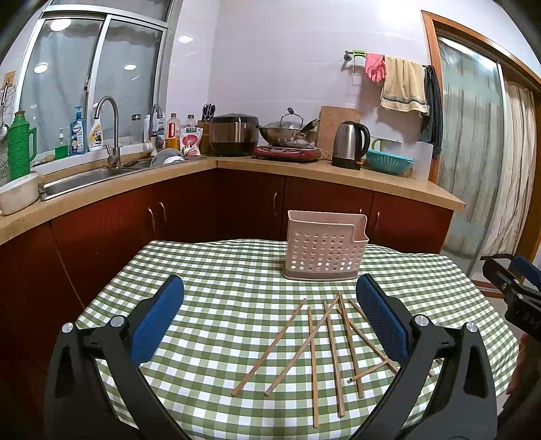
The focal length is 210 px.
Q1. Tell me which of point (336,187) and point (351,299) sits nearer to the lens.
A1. point (351,299)

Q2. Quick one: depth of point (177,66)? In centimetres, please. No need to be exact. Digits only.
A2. 110

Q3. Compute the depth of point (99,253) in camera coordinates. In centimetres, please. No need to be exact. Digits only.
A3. 48

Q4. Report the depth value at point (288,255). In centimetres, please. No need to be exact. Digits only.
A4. 44

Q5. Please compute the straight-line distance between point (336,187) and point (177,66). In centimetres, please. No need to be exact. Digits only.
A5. 139

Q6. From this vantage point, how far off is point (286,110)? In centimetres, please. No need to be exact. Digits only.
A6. 128

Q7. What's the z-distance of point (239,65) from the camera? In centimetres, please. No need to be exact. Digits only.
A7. 129

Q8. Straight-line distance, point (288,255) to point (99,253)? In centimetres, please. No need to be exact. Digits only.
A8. 57

